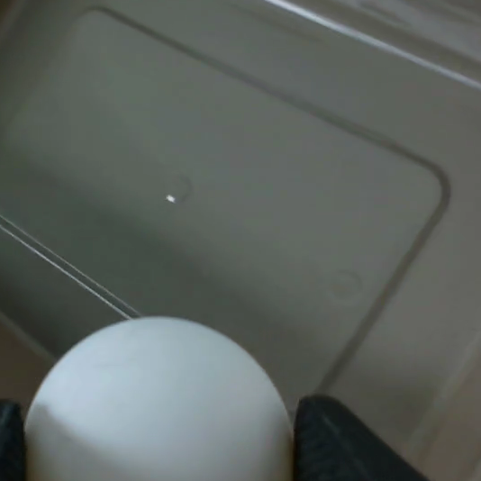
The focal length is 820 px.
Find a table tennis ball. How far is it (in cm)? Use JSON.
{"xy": [156, 419], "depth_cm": 10.6}
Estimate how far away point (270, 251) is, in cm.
28.7
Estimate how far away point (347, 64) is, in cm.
29.5
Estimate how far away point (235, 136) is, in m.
0.305
